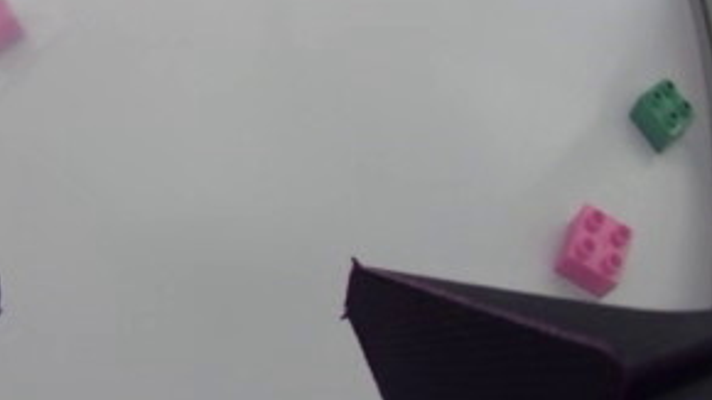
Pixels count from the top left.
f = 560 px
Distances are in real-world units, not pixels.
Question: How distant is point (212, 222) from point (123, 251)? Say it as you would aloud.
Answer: five centimetres

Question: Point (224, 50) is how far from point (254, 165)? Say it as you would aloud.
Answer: nine centimetres

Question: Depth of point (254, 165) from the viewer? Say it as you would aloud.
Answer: twenty-nine centimetres

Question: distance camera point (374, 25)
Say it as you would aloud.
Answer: thirty-four centimetres

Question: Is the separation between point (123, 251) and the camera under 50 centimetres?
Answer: yes

